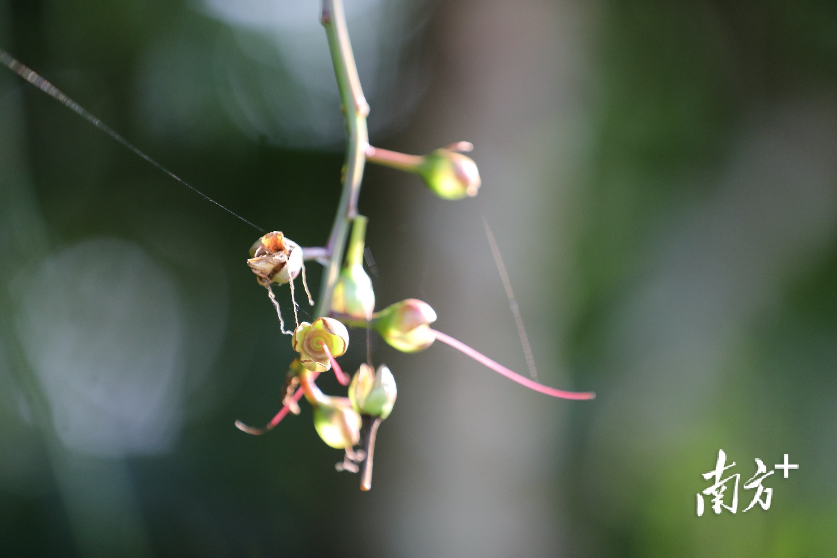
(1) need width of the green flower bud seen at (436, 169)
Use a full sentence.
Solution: Width-wise, the green flower bud seen at (436, 169) comes in at 1.0 centimetres.
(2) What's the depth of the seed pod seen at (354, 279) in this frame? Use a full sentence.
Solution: Measured from the camera, the seed pod seen at (354, 279) is 14.6 centimetres away.
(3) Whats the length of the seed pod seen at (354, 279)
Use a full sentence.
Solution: A ruler laid along the seed pod seen at (354, 279) would read about 2.1 centimetres.
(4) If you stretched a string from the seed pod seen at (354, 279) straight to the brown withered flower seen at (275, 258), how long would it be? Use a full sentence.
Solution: The real-world distance between the seed pod seen at (354, 279) and the brown withered flower seen at (275, 258) is approximately 1.8 centimetres.
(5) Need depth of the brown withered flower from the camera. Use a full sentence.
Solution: Along the camera's viewing axis, the brown withered flower is 13.5 centimetres out.
